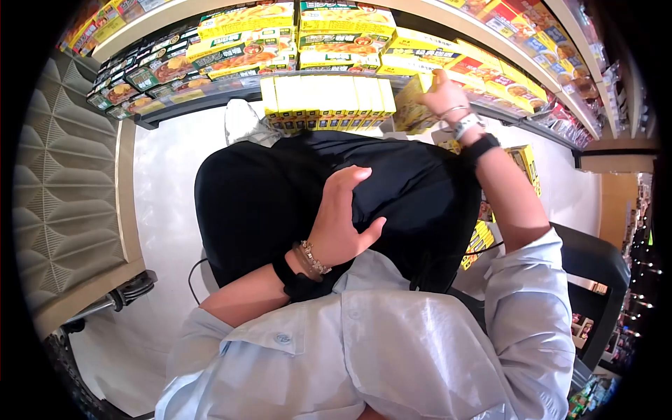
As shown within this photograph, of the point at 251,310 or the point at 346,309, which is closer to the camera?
the point at 346,309

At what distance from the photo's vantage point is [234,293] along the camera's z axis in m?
0.248

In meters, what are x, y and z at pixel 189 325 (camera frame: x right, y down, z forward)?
(-0.202, 0.158, 0.204)

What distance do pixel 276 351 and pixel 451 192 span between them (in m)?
0.326

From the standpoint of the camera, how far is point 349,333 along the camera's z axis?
188 millimetres

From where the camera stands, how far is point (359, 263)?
1.253 ft

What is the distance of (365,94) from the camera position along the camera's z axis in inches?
14.07

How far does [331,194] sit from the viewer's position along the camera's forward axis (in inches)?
10.02

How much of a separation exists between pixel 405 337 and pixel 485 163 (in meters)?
0.230

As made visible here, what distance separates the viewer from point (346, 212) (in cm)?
24.8

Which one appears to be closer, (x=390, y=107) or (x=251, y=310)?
(x=251, y=310)

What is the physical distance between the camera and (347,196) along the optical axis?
0.793 feet

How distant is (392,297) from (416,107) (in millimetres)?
325

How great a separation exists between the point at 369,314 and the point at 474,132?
0.877ft

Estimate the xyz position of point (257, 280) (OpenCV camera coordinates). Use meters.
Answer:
(-0.110, 0.095, 0.260)

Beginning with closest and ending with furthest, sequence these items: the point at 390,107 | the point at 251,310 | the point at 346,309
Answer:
the point at 346,309
the point at 251,310
the point at 390,107

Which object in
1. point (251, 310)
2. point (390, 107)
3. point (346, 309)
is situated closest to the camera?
point (346, 309)

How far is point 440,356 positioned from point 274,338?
0.500ft

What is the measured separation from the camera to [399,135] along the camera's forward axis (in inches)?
20.96

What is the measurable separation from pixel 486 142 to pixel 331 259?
25.9 centimetres

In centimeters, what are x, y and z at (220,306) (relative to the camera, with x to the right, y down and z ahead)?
(-16.1, 13.3, 23.6)

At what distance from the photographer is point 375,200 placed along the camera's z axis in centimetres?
39.4
